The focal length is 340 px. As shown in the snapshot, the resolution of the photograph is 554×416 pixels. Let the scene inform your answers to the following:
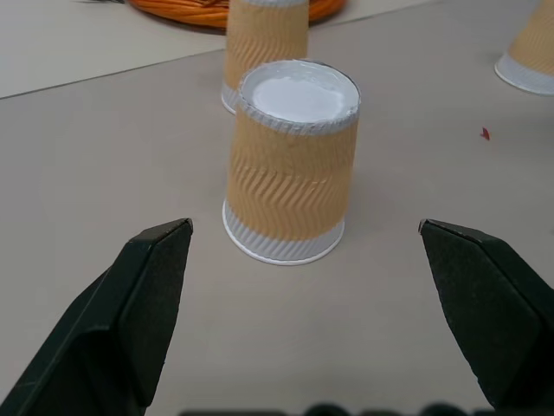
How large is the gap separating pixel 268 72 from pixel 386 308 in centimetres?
12.8

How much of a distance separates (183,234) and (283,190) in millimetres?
67

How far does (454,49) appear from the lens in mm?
376

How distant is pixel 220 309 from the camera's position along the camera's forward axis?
0.166 metres

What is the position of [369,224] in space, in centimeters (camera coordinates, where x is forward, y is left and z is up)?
(20.7, -5.6, -0.9)

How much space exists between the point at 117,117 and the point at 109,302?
0.763 ft

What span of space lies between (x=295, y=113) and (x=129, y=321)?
10.1 centimetres

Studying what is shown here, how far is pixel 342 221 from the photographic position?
0.198m

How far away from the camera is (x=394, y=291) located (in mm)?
178

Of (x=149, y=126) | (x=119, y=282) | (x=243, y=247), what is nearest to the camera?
(x=119, y=282)

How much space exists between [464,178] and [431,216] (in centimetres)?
5.2

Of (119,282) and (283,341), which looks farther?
(283,341)

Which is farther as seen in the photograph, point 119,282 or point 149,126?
point 149,126

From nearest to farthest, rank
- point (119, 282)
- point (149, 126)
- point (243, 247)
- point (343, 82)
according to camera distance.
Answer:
point (119, 282) < point (343, 82) < point (243, 247) < point (149, 126)

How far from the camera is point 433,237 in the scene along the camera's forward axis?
9.5 centimetres

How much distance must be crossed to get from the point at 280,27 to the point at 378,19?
254 mm

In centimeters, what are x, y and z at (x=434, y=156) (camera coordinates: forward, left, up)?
(25.3, -11.7, 3.9)

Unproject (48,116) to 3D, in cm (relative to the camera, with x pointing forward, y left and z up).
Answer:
(25.3, 17.0, 6.9)

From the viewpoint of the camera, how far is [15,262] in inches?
6.78

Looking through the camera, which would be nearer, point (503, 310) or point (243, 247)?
point (503, 310)

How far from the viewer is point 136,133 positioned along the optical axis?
24.7 cm

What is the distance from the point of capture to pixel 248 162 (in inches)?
6.07

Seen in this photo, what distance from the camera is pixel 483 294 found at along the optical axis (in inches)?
2.88
